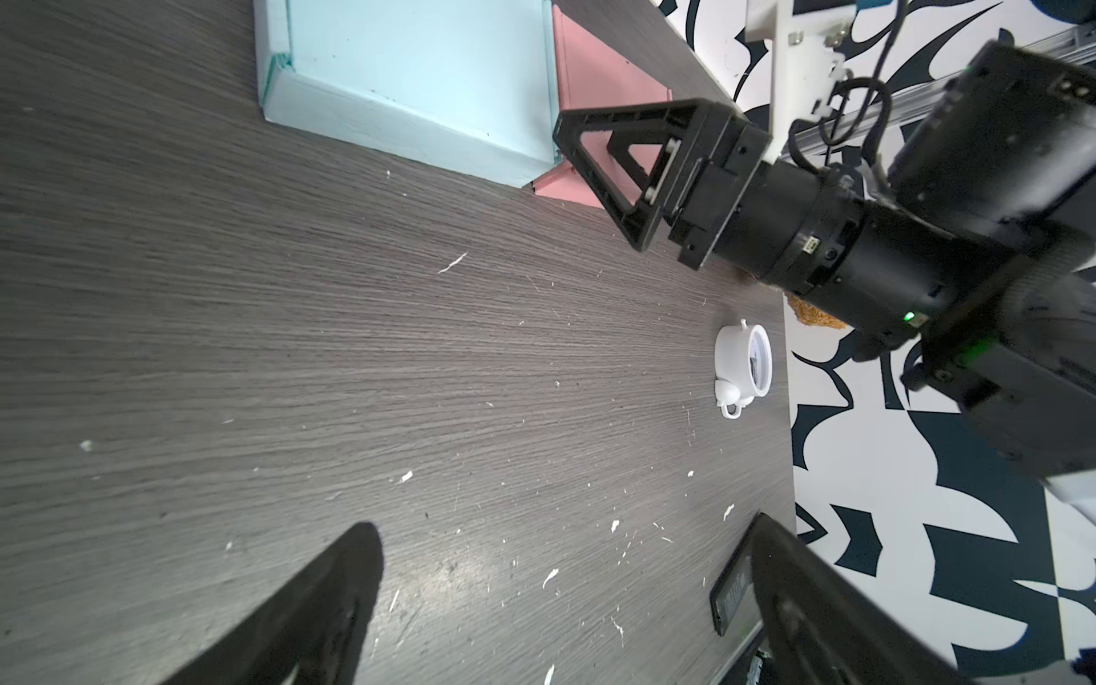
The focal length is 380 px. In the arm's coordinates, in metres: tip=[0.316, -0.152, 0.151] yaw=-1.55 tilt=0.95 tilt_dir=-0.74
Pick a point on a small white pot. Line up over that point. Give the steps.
Small white pot: at (744, 367)
Going straight down, the gripper lands at: (363, 471)
Error right in the image ≈ 0.409 m
Error up in the image ≈ 0.065 m
Image right, in the arm's axes = (cos(yaw), sin(yaw)) = (cos(-1.55), sin(-1.55)) = (0.021, -1.000)
Image up, in the arm's axes = (-sin(yaw), cos(yaw)) = (1.000, 0.021)
Move = error right × image right + error up × image up = 0.409 × (0.021, -1.000) + 0.065 × (1.000, 0.021) = (0.074, -0.408) m
Goal = tip + move = (0.316, -0.152) + (0.074, -0.408) = (0.390, -0.560) m
Distance to move = √(0.074² + (-0.408)²) = 0.415 m
Lined up to begin with (within 0.02 m)? 0.415 ≥ 0.02, so no
